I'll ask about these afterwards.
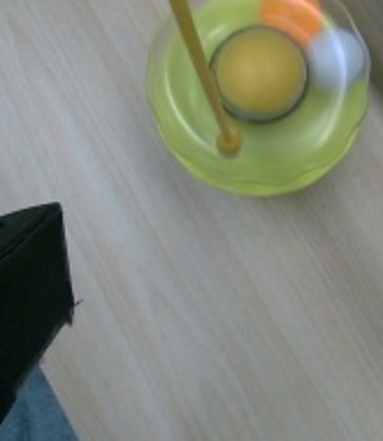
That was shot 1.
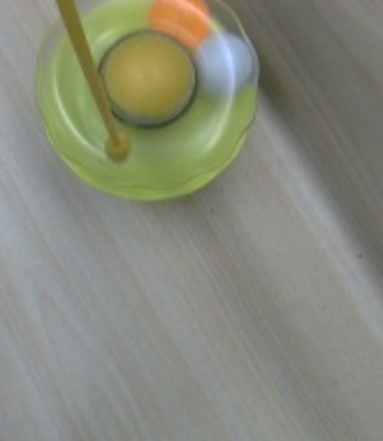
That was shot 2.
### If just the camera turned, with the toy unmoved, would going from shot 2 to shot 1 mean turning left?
Yes

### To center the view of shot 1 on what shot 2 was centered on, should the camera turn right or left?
Right

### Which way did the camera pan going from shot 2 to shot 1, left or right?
Left

